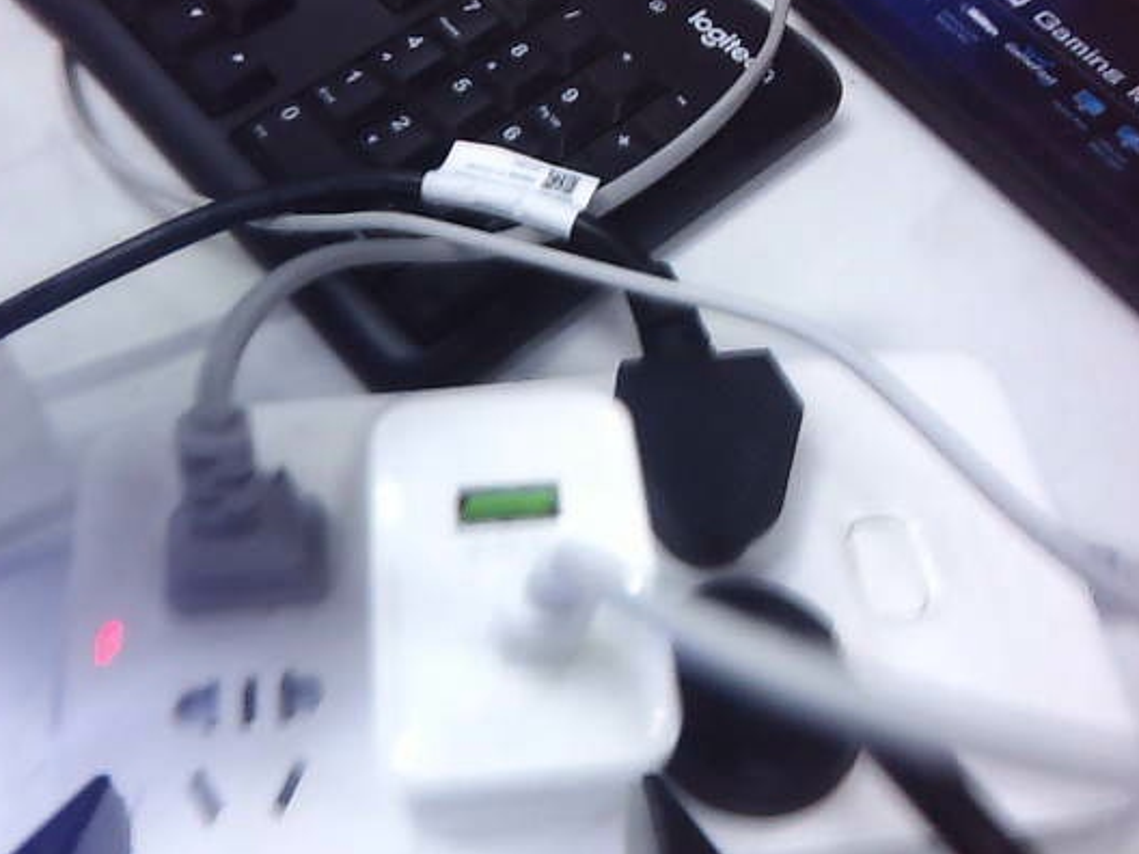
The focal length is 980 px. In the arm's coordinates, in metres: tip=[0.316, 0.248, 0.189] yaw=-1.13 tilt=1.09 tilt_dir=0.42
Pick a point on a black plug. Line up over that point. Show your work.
Black plug: pixel (719, 415)
Where the gripper would land: (380, 805)
Gap right in the image ≈ 0.053 m
Gap up in the image ≈ 0.073 m
Image right, in the arm's axes = (cos(yaw), sin(yaw)) = (cos(-1.13), sin(-1.13)) = (0.427, -0.904)
Image up, in the arm's axes = (-sin(yaw), cos(yaw)) = (0.904, 0.427)
Move = gap right × image right + gap up × image up = 0.053 × (0.427, -0.904) + 0.073 × (0.904, 0.427) = (0.089, -0.017) m
New position = tip + move = (0.316, 0.248) + (0.089, -0.017) = (0.405, 0.231) m
Distance to move = √(0.089² + (-0.017)²) = 0.091 m
Already lined up (within 0.02 m)? 0.091 ≥ 0.02, so no
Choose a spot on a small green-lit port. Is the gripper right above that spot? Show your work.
Small green-lit port: pixel (497, 501)
Where the gripper would land: (380, 805)
Gap right in the image ≈ 0.011 m
Gap up in the image ≈ 0.032 m
Image right, in the arm's axes = (cos(yaw), sin(yaw)) = (cos(-1.13), sin(-1.13)) = (0.427, -0.904)
Image up, in the arm's axes = (-sin(yaw), cos(yaw)) = (0.904, 0.427)
Move = gap right × image right + gap up × image up = 0.011 × (0.427, -0.904) + 0.032 × (0.904, 0.427) = (0.034, 0.004) m
New position = tip + move = (0.316, 0.248) + (0.034, 0.004) = (0.350, 0.252) m
Distance to move = √(0.034² + 0.004²) = 0.034 m
Lined up (within 0.02 m)? 0.034 ≥ 0.02, so no
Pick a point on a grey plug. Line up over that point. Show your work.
Grey plug: pixel (244, 548)
Where the gripper would land: (380, 805)
Gap right in the image ≈ -0.028 m
Gap up in the image ≈ 0.046 m
Image right, in the arm's axes = (cos(yaw), sin(yaw)) = (cos(-1.13), sin(-1.13)) = (0.427, -0.904)
Image up, in the arm's axes = (-sin(yaw), cos(yaw)) = (0.904, 0.427)
Move = gap right × image right + gap up × image up = -0.028 × (0.427, -0.904) + 0.046 × (0.904, 0.427) = (0.030, 0.045) m
New position = tip + move = (0.316, 0.248) + (0.030, 0.045) = (0.346, 0.293) m
Distance to move = √(0.030² + 0.045²) = 0.054 m
Already lined up (within 0.02 m)? 0.054 ≥ 0.02, so no
